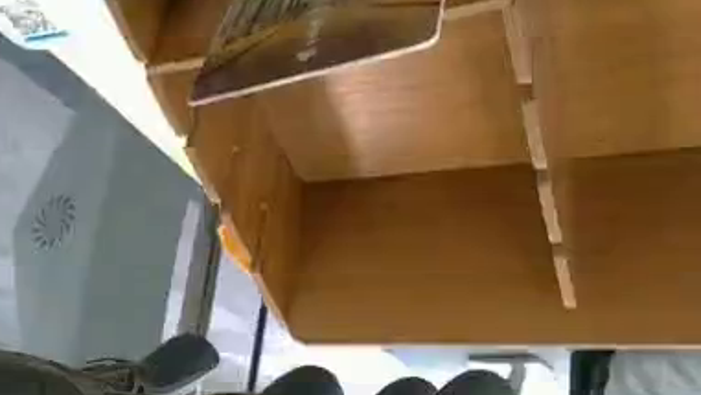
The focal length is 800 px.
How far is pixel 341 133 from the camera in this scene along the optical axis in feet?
0.948

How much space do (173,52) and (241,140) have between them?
0.186ft

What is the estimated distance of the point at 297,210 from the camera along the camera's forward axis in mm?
305

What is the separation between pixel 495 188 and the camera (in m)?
0.286

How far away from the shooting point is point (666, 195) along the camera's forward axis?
259mm

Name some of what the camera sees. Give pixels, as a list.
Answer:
- card (333, 2)

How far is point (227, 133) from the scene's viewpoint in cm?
26.0

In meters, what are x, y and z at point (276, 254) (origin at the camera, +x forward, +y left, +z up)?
(0.286, 0.027, -0.021)

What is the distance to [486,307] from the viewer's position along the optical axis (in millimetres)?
264

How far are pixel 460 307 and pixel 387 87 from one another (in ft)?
0.254

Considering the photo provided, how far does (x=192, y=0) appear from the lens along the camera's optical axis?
0.223 m

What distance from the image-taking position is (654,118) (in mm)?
258

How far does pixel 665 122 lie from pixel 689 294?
5.5cm

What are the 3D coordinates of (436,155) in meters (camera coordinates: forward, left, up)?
(0.291, -0.030, 0.015)
